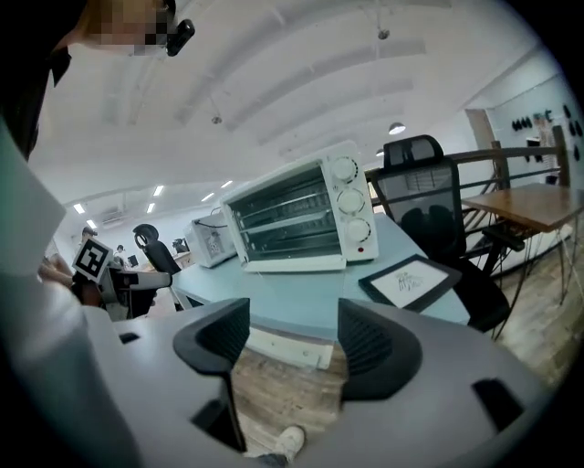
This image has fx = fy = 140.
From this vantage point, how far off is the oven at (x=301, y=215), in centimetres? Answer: ~33.9 centimetres
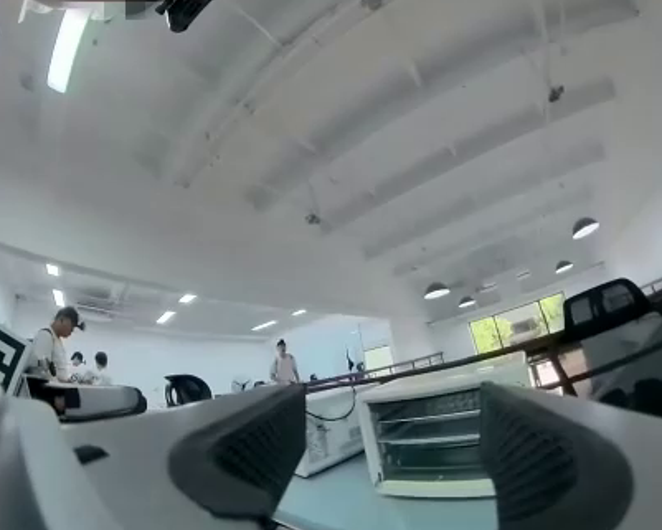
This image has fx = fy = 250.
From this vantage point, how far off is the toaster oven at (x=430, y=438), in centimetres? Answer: ~45.1 centimetres
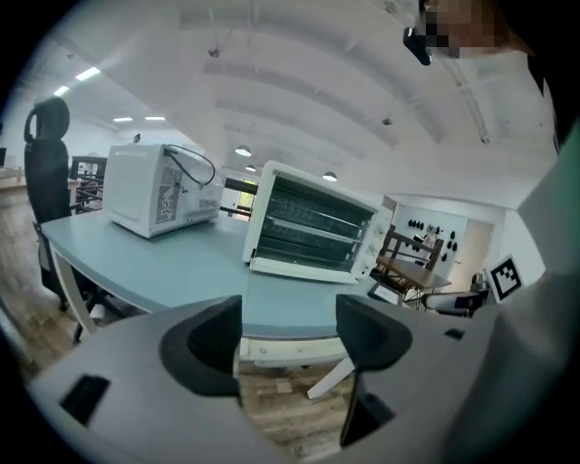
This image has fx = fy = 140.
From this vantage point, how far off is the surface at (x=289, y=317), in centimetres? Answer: ~21.1 centimetres
